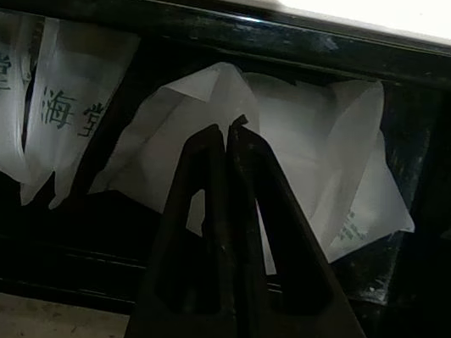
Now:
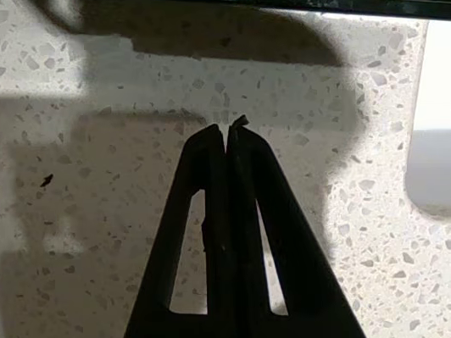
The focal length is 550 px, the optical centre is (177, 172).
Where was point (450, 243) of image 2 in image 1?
out of view
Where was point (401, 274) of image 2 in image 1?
out of view
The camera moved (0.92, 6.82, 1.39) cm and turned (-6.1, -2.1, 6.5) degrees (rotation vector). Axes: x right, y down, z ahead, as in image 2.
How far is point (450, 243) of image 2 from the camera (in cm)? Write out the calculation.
Match in image 1: out of view, so can't triangulate
Depth ≈ 20.1 cm
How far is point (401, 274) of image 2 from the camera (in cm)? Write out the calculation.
Match in image 1: out of view, so can't triangulate
Depth ≈ 20.4 cm
